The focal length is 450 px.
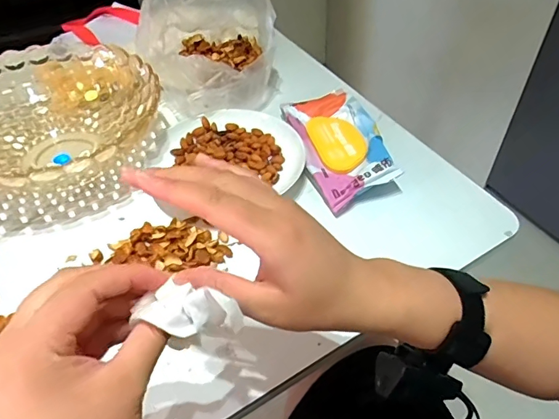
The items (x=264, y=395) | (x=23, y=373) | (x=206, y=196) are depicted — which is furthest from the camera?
(x=264, y=395)

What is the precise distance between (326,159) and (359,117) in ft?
0.35

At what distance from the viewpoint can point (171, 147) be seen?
2.085ft

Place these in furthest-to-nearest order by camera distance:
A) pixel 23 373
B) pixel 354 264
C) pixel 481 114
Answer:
pixel 481 114 > pixel 354 264 > pixel 23 373

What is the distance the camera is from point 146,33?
0.73 m

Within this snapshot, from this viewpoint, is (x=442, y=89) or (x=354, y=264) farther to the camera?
(x=442, y=89)

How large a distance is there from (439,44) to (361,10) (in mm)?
444

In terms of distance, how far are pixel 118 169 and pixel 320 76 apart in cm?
39.4

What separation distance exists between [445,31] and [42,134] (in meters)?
1.22

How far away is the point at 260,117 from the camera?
0.65 metres

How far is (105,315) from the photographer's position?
10.96 inches

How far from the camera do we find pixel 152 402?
0.42m

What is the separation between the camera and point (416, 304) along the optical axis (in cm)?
30.4

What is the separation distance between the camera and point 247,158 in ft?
2.03

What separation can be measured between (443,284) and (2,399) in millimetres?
270

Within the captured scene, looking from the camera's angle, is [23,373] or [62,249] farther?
[62,249]

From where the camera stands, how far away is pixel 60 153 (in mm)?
650

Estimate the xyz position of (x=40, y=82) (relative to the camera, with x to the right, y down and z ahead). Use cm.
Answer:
(-34.4, -18.4, 70.4)

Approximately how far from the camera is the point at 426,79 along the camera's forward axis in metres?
1.59

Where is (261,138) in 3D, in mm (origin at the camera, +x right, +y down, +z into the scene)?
(-24, -101, 654)

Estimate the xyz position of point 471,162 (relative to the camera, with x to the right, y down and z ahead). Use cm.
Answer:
(71.1, -17.2, 159.8)

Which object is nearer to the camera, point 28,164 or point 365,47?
point 28,164

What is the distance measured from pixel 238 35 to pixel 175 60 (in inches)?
7.76
